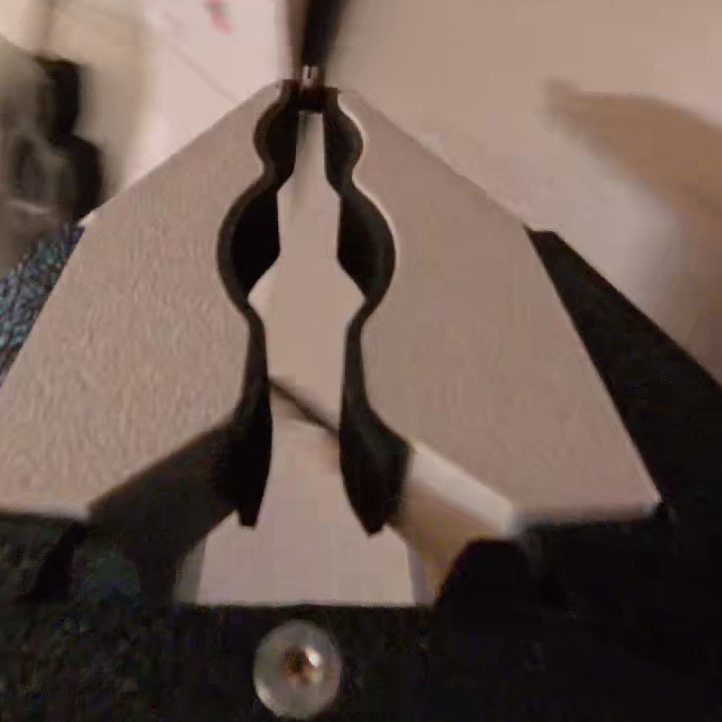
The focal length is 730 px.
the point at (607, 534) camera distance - 3 inches.
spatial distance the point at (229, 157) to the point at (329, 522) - 7 inches.
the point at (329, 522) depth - 10 inches.
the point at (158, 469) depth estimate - 3 inches.
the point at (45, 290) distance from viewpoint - 3 inches.
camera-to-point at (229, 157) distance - 4 inches.
